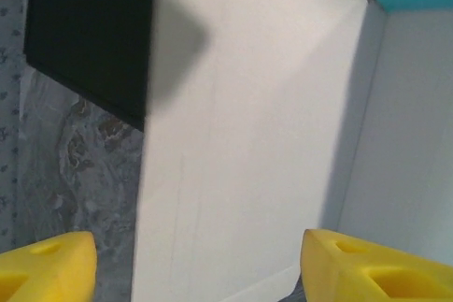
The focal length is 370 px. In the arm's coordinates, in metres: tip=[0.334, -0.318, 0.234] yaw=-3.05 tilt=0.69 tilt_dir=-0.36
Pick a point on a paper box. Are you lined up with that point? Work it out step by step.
Paper box: pixel (271, 34)
Going straight down, the gripper lands at: (374, 123)
Offset right in the picture ≈ -0.031 m
Offset up in the picture ≈ 0.059 m
Picture right, in the arm's axes = (cos(yaw), sin(yaw)) = (cos(-3.05), sin(-3.05)) = (-0.996, -0.091)
Picture up, in the arm's axes = (-sin(yaw), cos(yaw)) = (0.091, -0.996)
Move = offset right * picture right + offset up * picture up = -0.031 * (-0.996, -0.091) + 0.059 * (0.091, -0.996) = (0.036, -0.056) m
New position = tip + move = (0.334, -0.318) + (0.036, -0.056) = (0.370, -0.374) m
Distance to move = sqrt(0.036^2 + (-0.056)^2) = 0.067 m
Lined up (within 0.02 m)? 0.067 >= 0.02, so no
